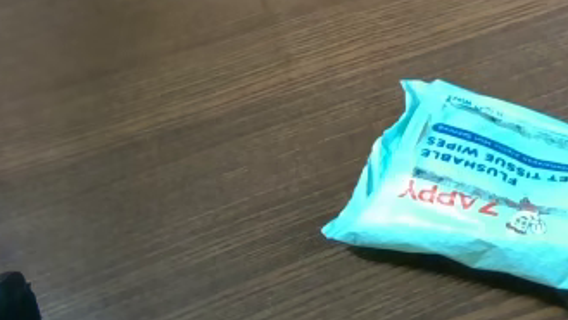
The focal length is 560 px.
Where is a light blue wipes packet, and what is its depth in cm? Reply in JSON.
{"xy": [496, 189], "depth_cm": 18.3}
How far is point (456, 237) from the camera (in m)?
0.180
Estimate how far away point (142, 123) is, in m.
0.264
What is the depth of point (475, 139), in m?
0.196
